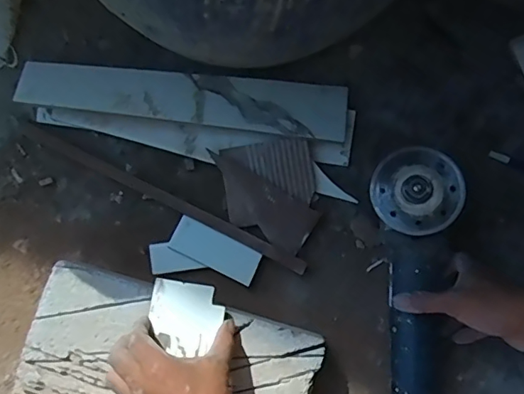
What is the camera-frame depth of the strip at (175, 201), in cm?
60.1
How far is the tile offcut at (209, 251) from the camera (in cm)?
58.6
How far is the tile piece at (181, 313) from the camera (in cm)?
49.1
